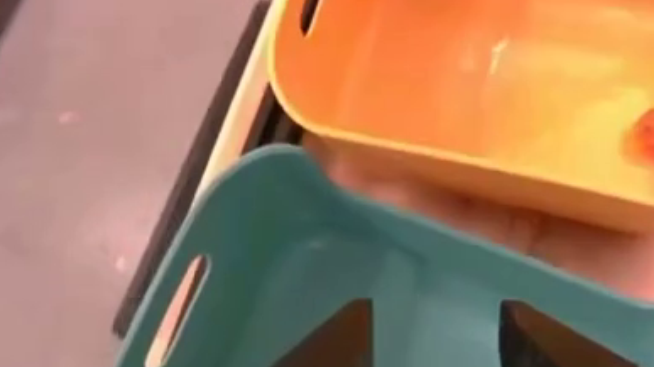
Of the two, pixel (504, 14) and pixel (551, 249), the farther is pixel (504, 14).
Between pixel (88, 227) and pixel (365, 257), the one that lies farther from the camera is pixel (88, 227).
The image puts pixel (34, 237) at a depth of 127 centimeters.
